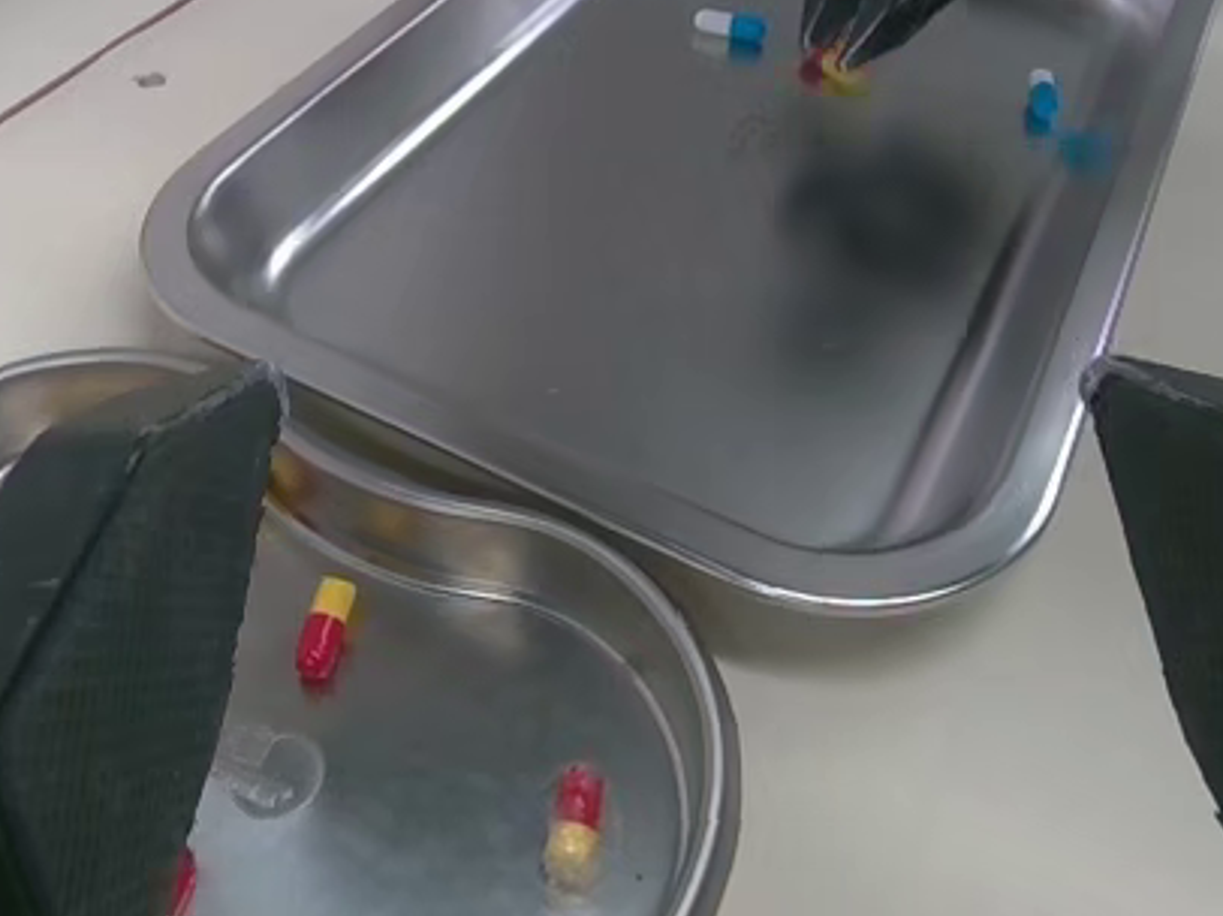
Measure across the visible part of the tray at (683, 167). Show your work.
Actual size ≈ 20.8 cm
Opposite edges: (334, 54), (1116, 309)
Size in the image = √((1116 − 334)² + (309 − 54)²) = 823 px
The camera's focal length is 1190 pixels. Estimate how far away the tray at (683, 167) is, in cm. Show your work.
Depth = focal length × actual size ÷ size in the image = 1190 × 20.8 ÷ 823 = 30.1 cm
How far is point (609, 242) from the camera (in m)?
0.303
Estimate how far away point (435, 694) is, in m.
0.211
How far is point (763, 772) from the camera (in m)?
0.199
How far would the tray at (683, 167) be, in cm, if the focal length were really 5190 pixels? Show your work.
Depth = focal length × actual size ÷ size in the image = 5190 × 20.8 ÷ 823 = 131.2 cm
